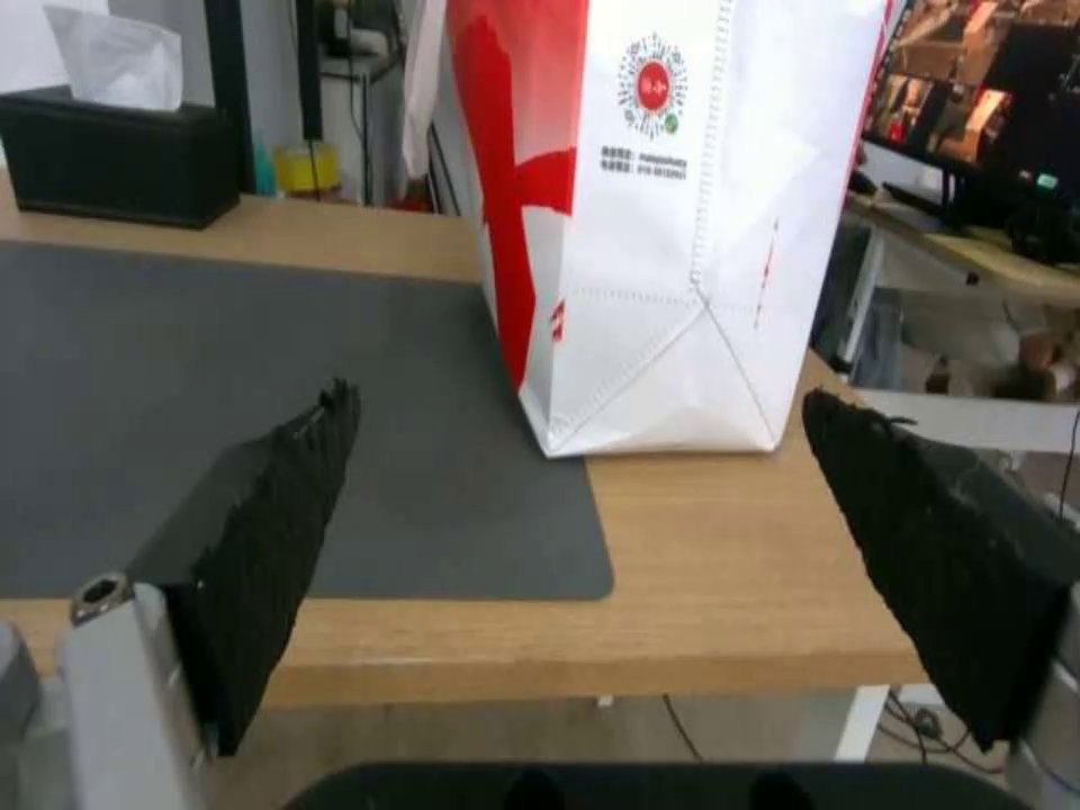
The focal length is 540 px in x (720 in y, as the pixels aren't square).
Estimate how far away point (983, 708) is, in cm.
8.3
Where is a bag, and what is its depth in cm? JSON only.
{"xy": [662, 155], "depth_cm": 35.8}
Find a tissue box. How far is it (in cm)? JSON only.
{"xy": [84, 159], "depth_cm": 61.9}
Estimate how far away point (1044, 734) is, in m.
0.075
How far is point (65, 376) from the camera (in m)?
0.410
